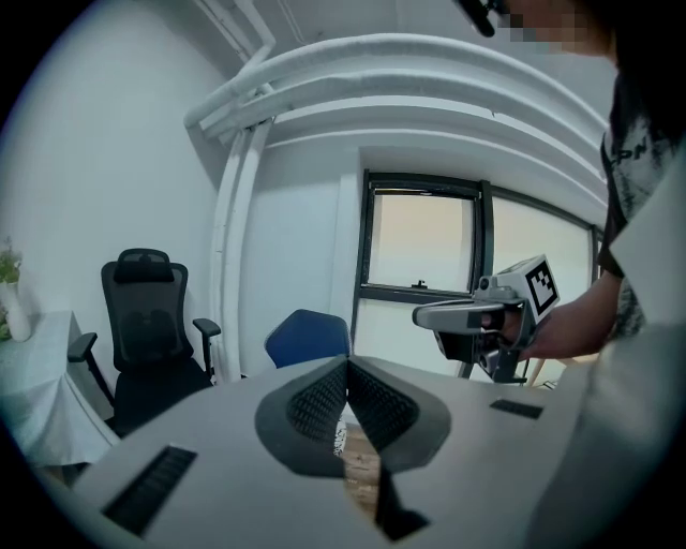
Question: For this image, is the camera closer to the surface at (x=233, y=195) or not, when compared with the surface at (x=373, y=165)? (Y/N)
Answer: Y

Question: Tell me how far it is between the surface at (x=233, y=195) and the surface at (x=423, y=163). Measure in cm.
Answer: 125.6 centimeters

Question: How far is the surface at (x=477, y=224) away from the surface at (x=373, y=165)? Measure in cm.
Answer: 86.9 centimeters

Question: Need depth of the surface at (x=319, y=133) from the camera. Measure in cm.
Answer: 91.2 centimeters

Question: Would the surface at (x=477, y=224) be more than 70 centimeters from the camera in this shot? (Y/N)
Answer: Y

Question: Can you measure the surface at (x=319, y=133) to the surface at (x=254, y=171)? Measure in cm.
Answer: 52.6 centimeters

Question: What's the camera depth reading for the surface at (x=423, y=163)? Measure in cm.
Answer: 90.2 centimeters

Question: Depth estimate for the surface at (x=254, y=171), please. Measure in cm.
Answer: 82.7 centimeters

